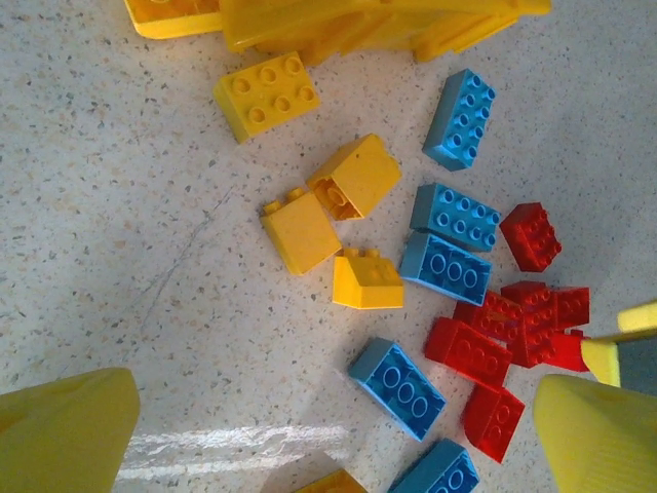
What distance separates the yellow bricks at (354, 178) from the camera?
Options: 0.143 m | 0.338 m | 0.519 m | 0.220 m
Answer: 0.220 m
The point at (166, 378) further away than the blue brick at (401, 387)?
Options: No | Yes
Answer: No
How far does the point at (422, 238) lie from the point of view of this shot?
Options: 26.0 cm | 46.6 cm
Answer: 26.0 cm
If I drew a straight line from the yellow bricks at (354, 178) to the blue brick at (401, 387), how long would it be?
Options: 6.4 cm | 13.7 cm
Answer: 13.7 cm
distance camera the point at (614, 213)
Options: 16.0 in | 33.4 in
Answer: 16.0 in
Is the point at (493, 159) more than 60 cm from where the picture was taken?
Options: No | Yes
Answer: No
